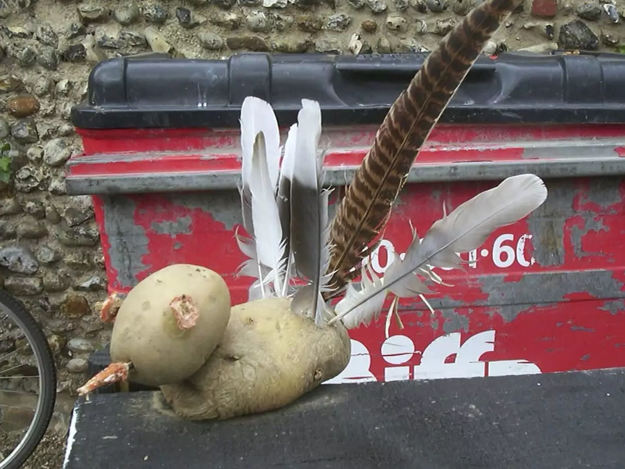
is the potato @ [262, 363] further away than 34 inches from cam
No

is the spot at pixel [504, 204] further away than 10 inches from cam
Yes

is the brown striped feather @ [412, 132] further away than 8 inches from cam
Yes

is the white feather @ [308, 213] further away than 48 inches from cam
No

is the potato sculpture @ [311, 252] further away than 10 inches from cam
Yes

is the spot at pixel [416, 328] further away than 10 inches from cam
Yes

